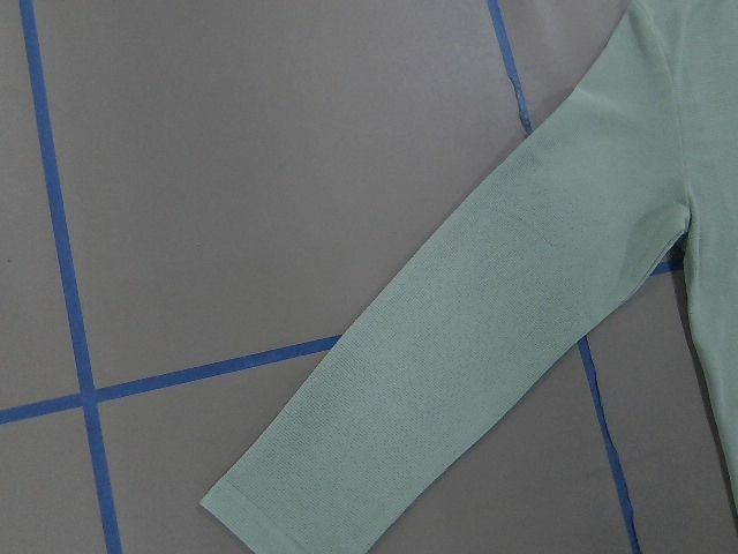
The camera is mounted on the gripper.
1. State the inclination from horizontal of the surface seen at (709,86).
0 degrees
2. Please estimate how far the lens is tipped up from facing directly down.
12 degrees
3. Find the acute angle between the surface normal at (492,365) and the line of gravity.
0 degrees
